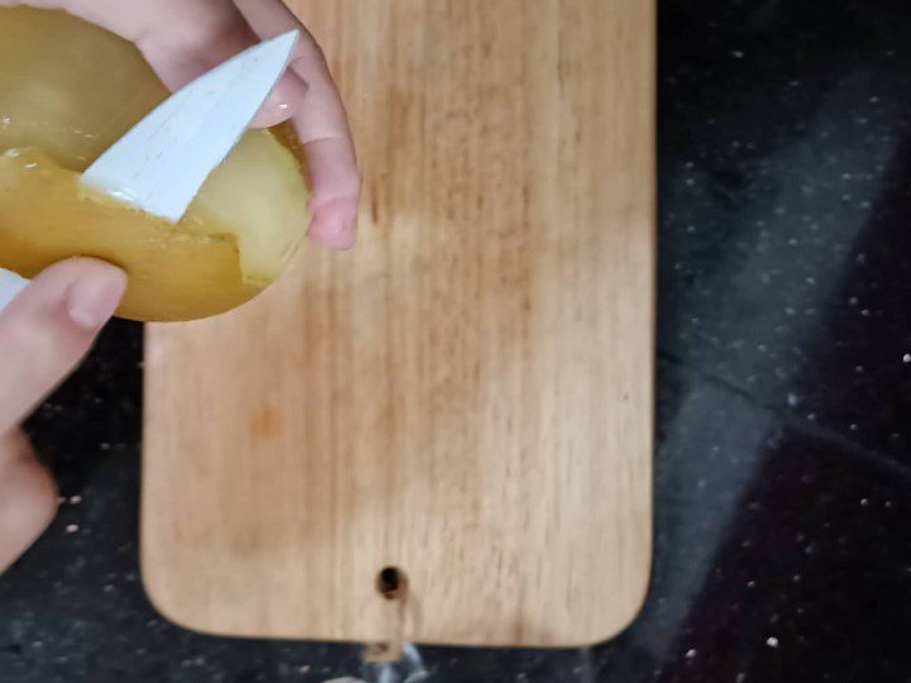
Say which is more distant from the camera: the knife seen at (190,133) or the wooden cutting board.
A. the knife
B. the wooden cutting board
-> B
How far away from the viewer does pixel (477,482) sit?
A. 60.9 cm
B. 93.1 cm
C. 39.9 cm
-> A
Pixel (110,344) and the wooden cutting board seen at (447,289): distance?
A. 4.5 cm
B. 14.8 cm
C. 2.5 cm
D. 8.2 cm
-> B
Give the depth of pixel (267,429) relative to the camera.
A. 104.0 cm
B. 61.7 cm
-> B
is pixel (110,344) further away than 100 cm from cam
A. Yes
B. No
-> B
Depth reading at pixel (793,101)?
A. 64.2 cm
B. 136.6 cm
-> A
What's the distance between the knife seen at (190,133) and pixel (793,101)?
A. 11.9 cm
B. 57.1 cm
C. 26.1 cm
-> C
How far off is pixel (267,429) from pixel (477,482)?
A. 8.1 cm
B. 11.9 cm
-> A
